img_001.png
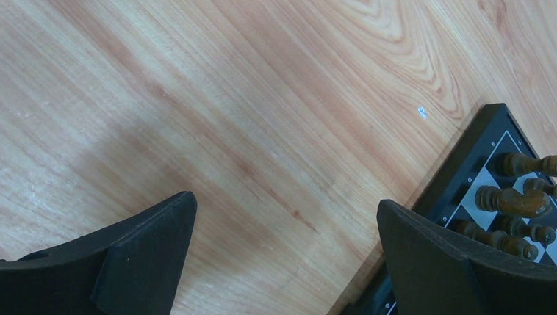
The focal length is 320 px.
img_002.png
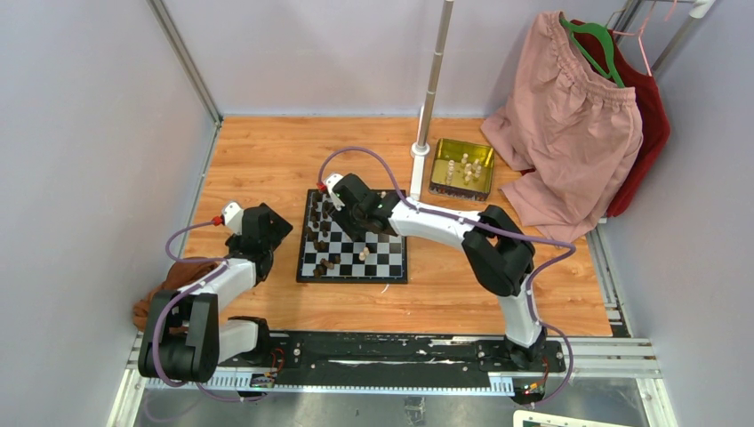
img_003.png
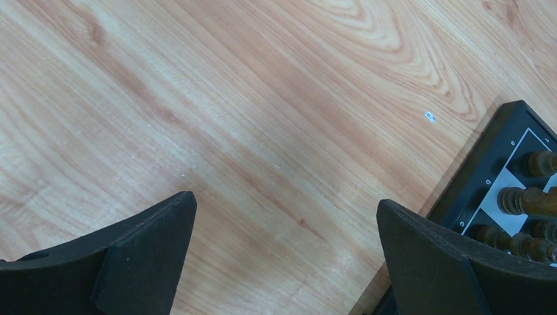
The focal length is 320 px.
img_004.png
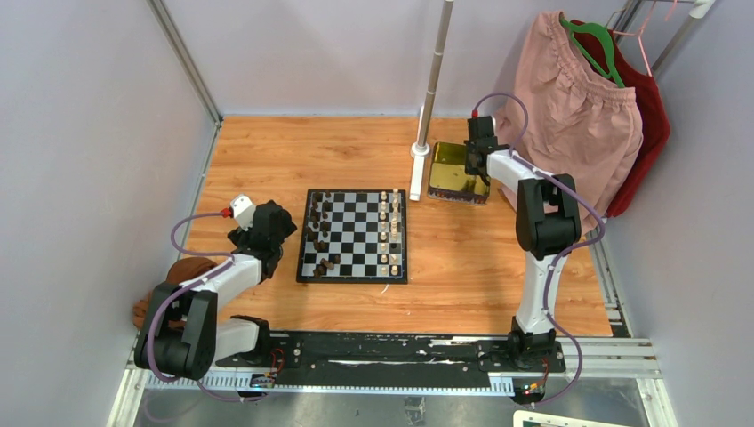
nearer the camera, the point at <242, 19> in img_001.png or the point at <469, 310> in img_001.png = point at <469, 310> in img_001.png
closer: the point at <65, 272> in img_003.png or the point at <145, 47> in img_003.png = point at <65, 272> in img_003.png
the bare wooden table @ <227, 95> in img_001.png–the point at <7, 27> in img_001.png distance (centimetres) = 9.0
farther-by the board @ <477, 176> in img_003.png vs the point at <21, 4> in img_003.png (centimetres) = 2.6
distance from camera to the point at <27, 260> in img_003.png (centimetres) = 7.1
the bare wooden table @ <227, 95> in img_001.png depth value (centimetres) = 15.9
